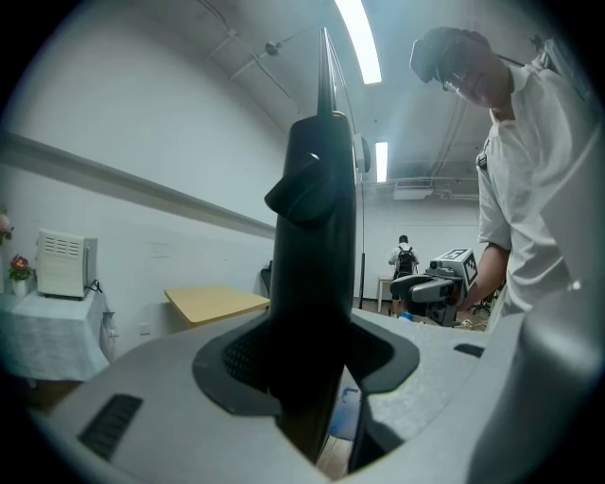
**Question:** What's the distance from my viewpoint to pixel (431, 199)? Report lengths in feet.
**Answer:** 11.0 feet

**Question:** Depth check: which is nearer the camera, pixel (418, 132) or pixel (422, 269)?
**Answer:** pixel (418, 132)

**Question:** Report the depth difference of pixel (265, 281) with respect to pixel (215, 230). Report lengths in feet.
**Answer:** 2.0 feet

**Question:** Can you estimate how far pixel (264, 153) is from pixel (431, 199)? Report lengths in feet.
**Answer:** 15.2 feet

